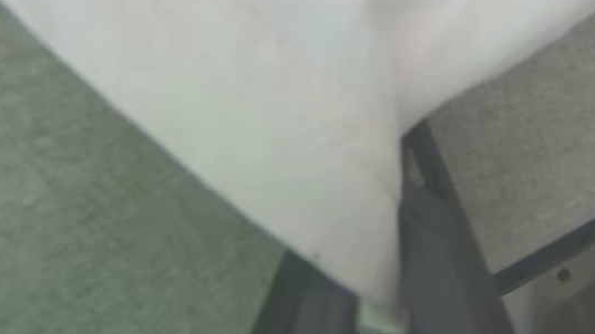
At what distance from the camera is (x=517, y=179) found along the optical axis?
0.358 ft

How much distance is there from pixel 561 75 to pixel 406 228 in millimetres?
48

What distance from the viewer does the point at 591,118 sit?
0.338 ft

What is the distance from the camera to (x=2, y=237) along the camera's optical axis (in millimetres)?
90

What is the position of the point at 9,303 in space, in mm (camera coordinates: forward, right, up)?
(96, -43, -20)

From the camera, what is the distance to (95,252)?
96mm

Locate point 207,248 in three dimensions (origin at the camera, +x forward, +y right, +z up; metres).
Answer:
(0.101, -0.015, -0.013)

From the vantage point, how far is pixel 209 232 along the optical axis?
9.9cm

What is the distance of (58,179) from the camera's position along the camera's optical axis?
0.088m

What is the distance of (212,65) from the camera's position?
0.264ft

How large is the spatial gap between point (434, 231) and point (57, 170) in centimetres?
5.5

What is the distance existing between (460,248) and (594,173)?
0.206 ft

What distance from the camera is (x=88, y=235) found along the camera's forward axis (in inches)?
3.70

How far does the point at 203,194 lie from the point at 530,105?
0.201 feet

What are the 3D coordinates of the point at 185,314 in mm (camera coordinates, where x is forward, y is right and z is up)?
(107, -19, -26)

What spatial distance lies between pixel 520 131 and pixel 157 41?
0.222 feet

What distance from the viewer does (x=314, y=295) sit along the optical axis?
0.070 meters
